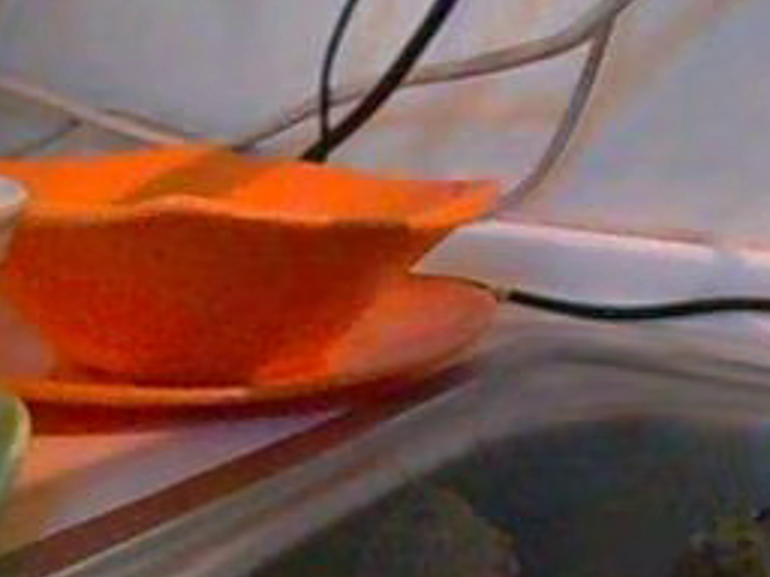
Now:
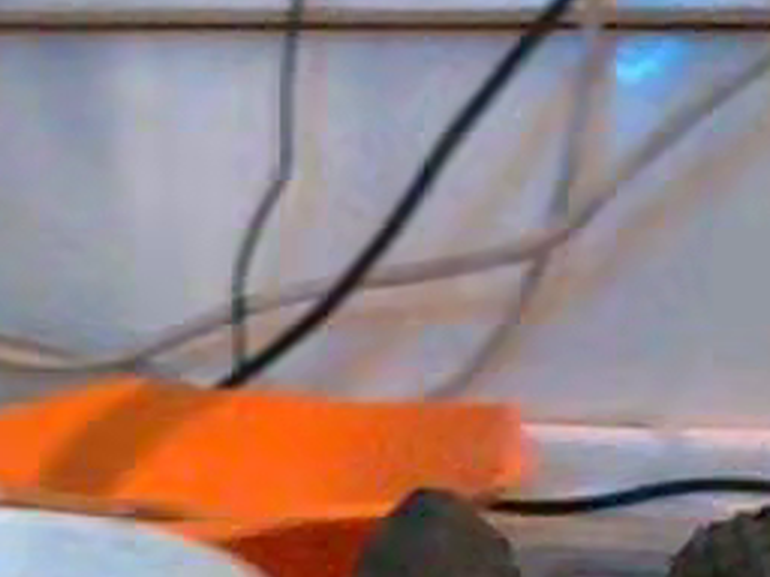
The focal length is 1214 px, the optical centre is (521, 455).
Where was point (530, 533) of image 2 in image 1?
[560, 329]
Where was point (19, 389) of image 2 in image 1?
hidden
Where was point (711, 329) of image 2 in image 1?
[763, 143]
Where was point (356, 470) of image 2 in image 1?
hidden
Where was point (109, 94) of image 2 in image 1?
out of view
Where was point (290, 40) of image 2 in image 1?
out of view
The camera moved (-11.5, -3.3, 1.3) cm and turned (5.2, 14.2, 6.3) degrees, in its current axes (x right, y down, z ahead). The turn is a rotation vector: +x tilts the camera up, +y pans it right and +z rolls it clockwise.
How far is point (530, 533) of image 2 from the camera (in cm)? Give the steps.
Same point in image 1: (560, 329)
Lens distortion: small
With the camera's turn undone = (560, 329) rotated by (-5.2, -14.2, -6.3) degrees = (248, 452)
Parallax in x = 248 - 530 = -282 px
Pixels from centre = 248 - 521 = -273 px
Depth = (focal length × move right - pixels from centre × move ahead) / parallax = (1214 × (-11.5) - (-273) × 1.3) / (-282) = (-13961 - (-354.9)) / (-282) = -13606.1 / (-282) = 48.2 cm
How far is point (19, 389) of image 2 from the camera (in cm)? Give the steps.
Same point in image 1: hidden, so can't triangulate
Depth ≈ 52.4 cm
